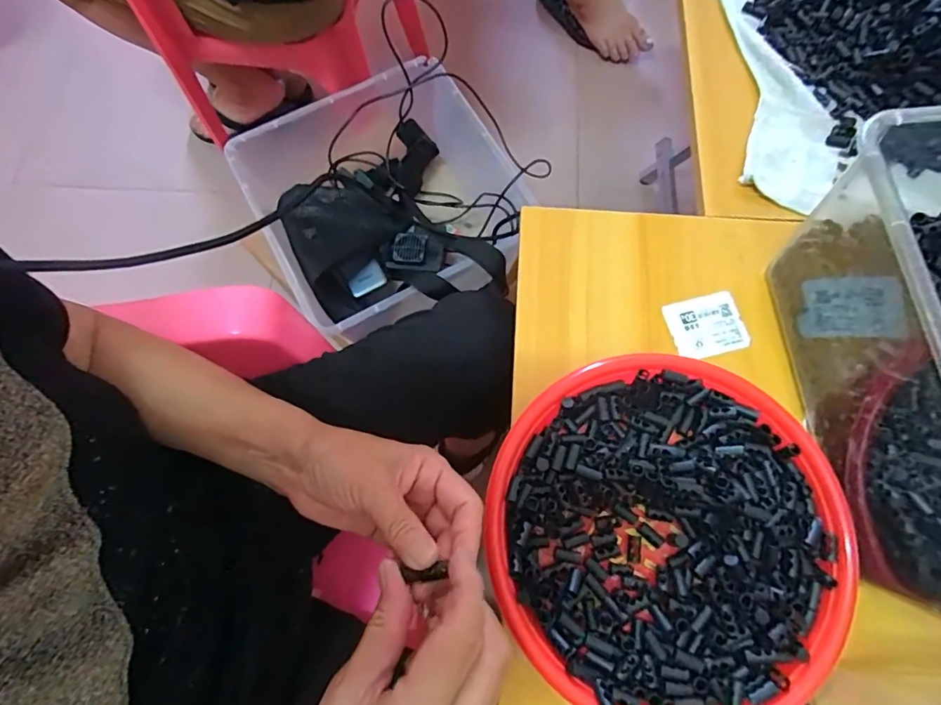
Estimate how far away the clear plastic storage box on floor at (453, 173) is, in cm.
67.0
